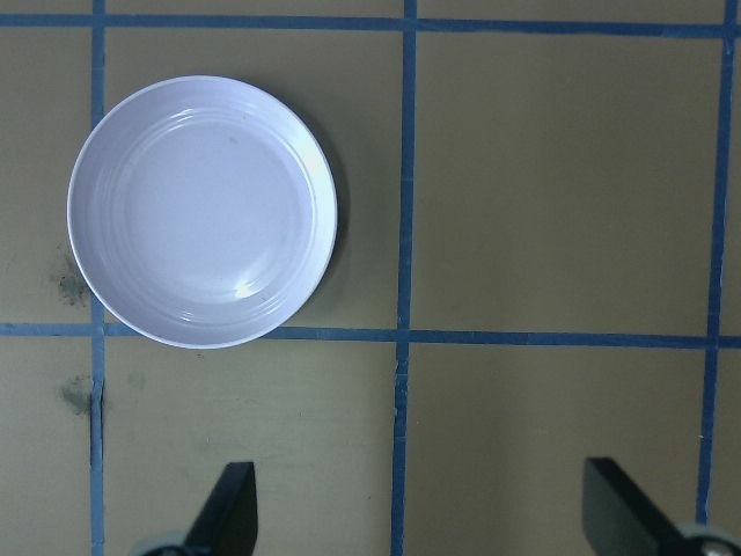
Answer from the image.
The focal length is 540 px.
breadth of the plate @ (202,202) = 19.6cm
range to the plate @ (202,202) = 40.9cm
